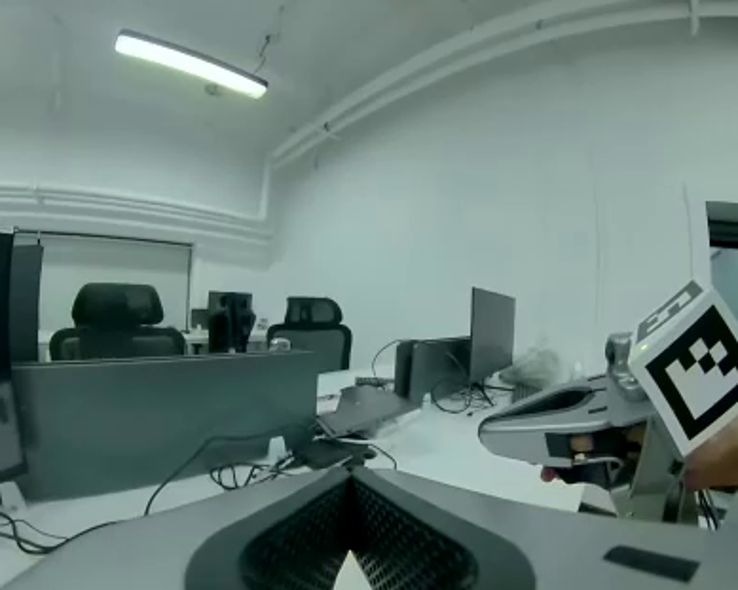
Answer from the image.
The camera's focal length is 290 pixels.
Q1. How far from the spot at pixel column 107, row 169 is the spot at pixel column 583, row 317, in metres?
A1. 4.102 m

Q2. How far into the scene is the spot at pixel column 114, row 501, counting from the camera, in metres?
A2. 0.316 m

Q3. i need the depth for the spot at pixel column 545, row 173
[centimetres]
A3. 163.5 cm

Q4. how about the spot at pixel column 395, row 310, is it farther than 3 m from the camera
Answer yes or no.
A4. No

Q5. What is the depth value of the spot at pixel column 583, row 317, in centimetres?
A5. 145.1 cm

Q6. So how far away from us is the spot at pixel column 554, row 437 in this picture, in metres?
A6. 0.158 m

